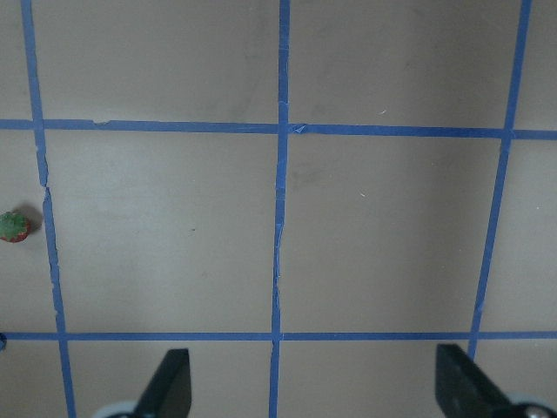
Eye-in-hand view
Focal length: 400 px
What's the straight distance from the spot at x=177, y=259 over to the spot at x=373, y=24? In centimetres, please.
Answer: about 31.0 centimetres
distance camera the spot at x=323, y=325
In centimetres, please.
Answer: about 46.7 centimetres
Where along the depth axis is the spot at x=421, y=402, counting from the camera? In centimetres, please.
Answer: about 50.0 centimetres
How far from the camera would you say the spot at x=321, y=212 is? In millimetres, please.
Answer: about 433 millimetres
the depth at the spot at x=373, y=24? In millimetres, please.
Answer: about 389 millimetres
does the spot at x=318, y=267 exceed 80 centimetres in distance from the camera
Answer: no
